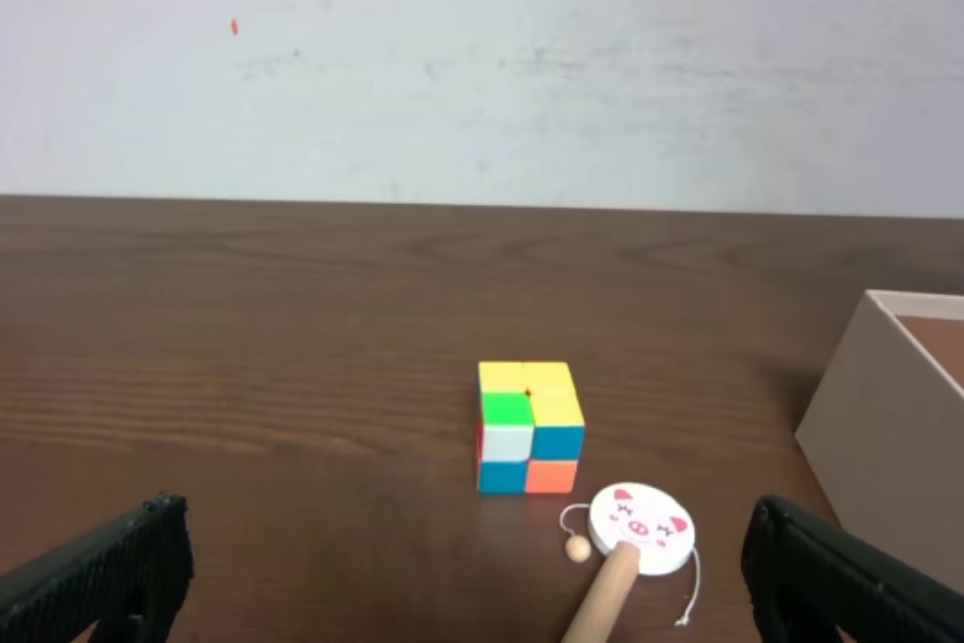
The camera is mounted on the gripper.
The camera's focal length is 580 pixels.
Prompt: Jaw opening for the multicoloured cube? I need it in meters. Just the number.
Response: 0.050

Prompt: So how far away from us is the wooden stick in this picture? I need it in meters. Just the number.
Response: 0.245

